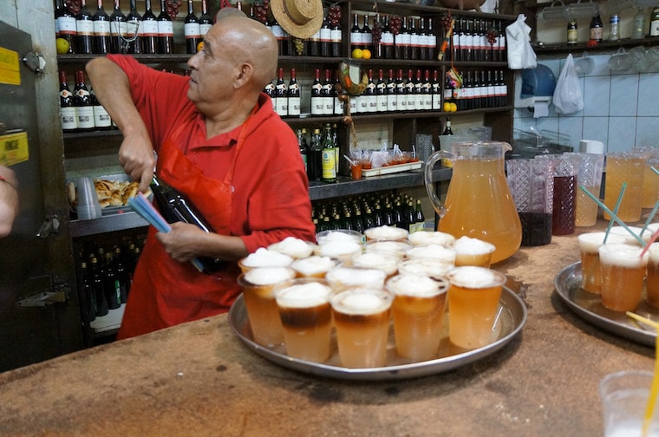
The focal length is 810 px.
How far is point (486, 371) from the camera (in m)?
1.137
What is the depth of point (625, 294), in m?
1.280
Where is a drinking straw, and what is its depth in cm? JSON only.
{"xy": [612, 215], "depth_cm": 128.7}
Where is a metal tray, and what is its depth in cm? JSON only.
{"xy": [395, 362], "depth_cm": 114.8}
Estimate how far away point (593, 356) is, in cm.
116.8
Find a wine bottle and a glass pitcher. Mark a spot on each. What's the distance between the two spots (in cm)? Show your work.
Wine bottle: at (183, 214), depth ≈ 163.6 cm
Glass pitcher: at (478, 196), depth ≈ 152.4 cm
Gap in the image plane ≈ 57.8 cm
Depth gap = 163.6 - 152.4 = 11.2 cm
Total distance = √(gap in the image plane² + depth gap²) = √(57.8² + 11.2²) = 58.9 cm
